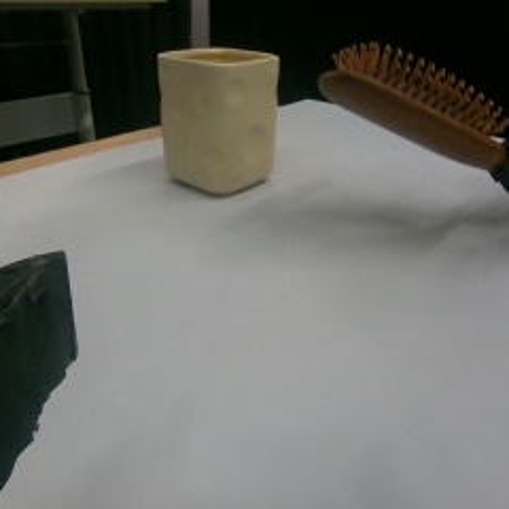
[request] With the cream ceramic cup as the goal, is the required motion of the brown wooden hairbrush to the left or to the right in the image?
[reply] Left
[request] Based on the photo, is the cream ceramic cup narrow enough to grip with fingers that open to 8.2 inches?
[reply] Yes
